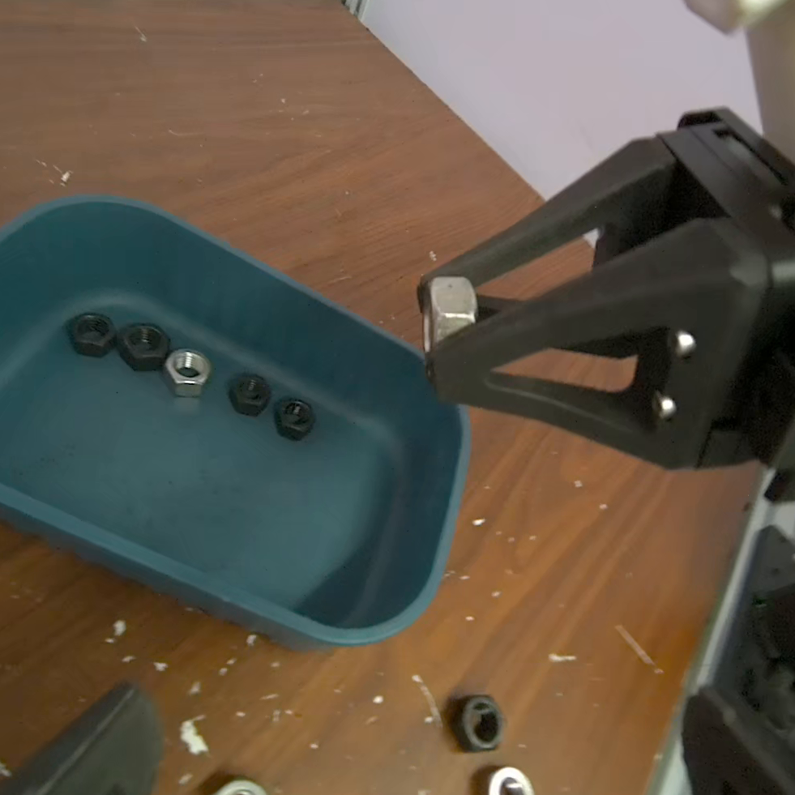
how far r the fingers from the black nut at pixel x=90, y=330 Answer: 291 mm
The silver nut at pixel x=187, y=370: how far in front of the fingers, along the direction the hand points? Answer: 229 mm
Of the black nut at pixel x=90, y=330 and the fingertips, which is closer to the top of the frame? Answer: the black nut at pixel x=90, y=330
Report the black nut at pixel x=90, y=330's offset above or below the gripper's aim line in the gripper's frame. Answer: 24 mm down
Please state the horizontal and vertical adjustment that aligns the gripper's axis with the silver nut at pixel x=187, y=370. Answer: 133 mm to the left / 49 mm down
